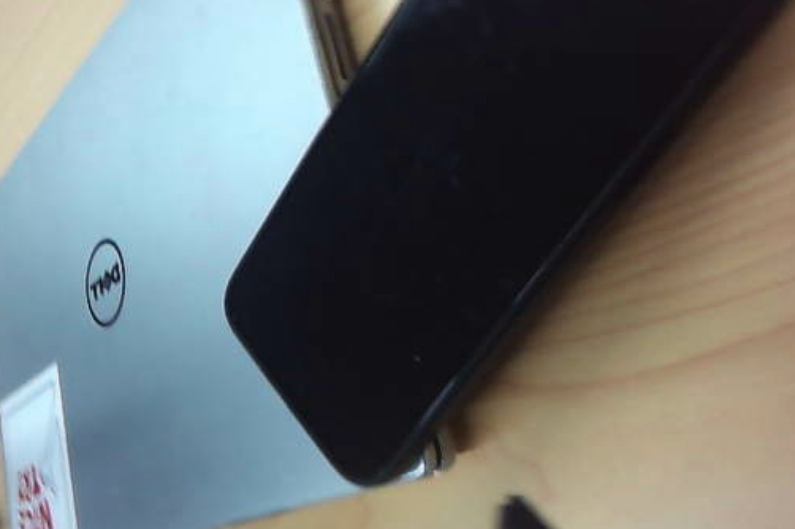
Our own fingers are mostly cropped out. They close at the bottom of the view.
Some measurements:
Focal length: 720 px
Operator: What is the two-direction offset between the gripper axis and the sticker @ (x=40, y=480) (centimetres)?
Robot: left: 13.9 cm, down: 21.9 cm
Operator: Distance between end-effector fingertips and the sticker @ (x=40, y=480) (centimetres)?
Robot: 32.1 cm
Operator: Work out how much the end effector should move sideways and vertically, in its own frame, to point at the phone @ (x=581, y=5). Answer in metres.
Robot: right: 0.067 m, up: 0.042 m
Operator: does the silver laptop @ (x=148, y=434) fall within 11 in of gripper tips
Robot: yep
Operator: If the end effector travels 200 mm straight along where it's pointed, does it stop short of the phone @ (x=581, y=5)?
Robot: nope
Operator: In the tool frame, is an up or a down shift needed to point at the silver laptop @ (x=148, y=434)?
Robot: down
